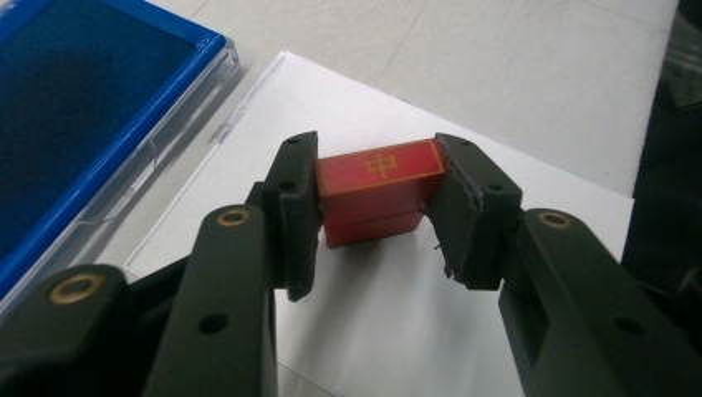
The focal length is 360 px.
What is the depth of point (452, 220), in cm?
8.4
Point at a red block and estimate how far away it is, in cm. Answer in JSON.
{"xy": [376, 189], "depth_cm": 8.2}
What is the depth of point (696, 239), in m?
0.127
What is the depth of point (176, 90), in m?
0.131
